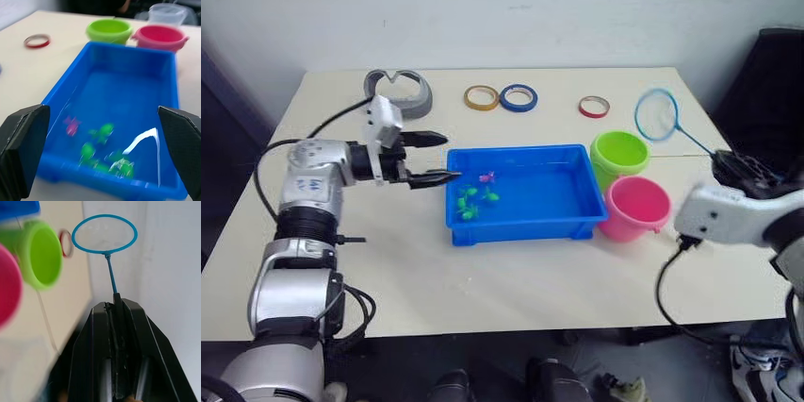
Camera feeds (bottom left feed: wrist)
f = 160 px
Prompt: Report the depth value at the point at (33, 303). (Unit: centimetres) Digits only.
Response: 40.3

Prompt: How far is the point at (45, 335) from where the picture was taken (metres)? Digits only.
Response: 0.476

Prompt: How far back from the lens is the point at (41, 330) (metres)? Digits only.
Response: 0.453

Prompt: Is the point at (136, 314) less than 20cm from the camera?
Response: yes

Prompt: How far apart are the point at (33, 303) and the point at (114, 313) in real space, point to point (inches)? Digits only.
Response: 14.4

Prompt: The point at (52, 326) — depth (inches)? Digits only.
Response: 20.2

